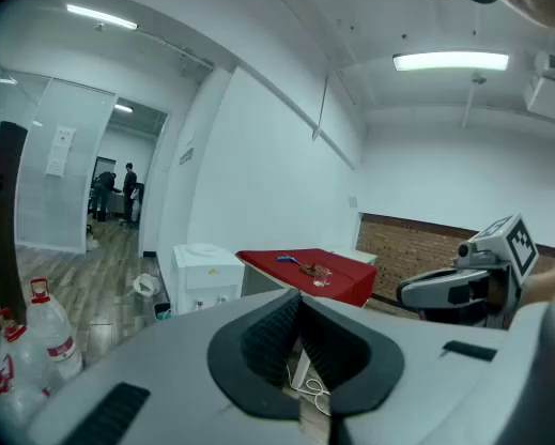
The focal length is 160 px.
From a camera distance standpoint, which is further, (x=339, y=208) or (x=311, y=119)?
(x=339, y=208)

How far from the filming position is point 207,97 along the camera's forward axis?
1342 mm

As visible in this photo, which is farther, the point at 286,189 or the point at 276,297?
the point at 286,189

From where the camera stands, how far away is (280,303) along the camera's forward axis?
3.40 inches

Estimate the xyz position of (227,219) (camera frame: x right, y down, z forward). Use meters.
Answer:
(-0.364, -0.019, 1.160)

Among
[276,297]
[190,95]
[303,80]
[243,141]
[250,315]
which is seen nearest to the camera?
[250,315]

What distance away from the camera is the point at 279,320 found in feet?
0.271

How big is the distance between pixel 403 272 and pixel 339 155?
2.098m

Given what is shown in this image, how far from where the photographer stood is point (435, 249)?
5.744ft

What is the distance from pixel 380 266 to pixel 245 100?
9.445ft

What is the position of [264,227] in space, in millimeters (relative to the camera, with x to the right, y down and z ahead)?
(-113, 42, 1413)

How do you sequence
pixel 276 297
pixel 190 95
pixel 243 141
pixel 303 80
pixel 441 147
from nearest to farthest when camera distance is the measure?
pixel 276 297 → pixel 243 141 → pixel 303 80 → pixel 441 147 → pixel 190 95

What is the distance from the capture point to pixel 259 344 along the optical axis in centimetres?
6.7

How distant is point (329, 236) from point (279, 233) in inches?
40.16

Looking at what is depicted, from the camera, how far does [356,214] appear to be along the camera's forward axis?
262.4 centimetres

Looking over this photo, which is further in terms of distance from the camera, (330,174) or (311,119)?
(330,174)

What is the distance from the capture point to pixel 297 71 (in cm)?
127.2

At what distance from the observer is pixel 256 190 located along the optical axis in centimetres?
129.2

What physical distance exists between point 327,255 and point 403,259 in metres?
1.489

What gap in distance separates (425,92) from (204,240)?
3.168m

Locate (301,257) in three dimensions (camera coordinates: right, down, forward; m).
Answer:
(0.212, 0.320, 1.449)

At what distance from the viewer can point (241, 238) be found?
1.267 meters

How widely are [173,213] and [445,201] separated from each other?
3404 millimetres
